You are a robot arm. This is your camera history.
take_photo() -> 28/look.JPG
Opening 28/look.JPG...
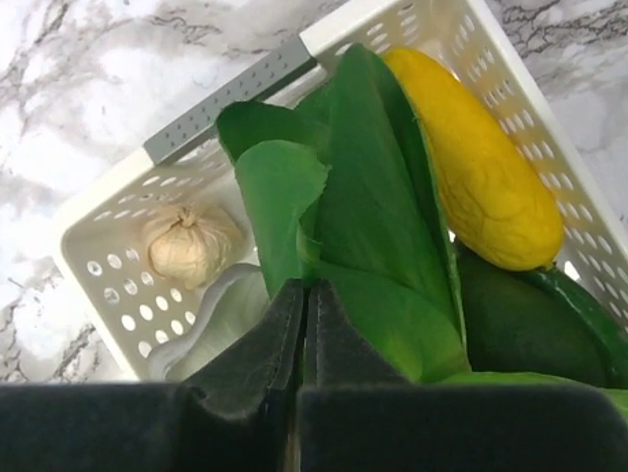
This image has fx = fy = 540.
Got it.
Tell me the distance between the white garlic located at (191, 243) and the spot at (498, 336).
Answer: 151 millimetres.
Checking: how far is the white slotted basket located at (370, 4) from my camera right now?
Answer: 202 millimetres.
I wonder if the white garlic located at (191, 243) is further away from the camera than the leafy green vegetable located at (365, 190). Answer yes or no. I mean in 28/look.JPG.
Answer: Yes.
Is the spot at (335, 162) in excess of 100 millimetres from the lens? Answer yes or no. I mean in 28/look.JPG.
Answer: Yes.
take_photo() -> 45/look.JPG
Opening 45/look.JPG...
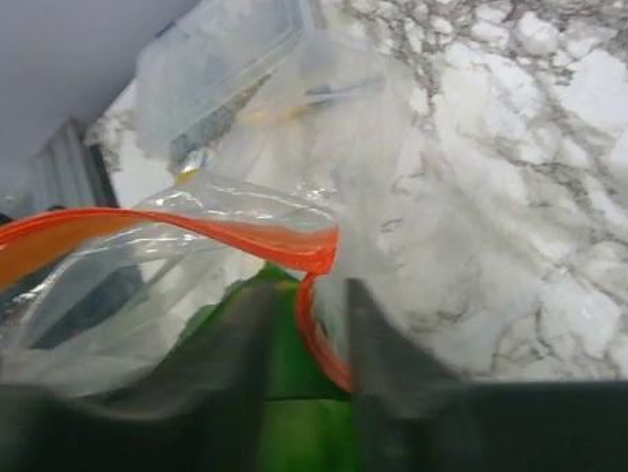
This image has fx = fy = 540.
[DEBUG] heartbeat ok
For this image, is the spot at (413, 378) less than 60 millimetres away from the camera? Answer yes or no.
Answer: No.
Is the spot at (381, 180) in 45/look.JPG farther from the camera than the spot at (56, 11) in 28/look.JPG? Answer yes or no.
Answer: Yes.
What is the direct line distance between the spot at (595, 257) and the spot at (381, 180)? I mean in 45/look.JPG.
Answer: 151 millimetres.
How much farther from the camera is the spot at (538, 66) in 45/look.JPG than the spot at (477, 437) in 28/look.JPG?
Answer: 305 millimetres.
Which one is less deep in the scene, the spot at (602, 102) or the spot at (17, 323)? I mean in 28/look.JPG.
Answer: The spot at (602, 102).
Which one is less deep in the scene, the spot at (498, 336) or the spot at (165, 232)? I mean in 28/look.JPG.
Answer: The spot at (498, 336).
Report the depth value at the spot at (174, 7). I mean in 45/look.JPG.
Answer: 668 millimetres.
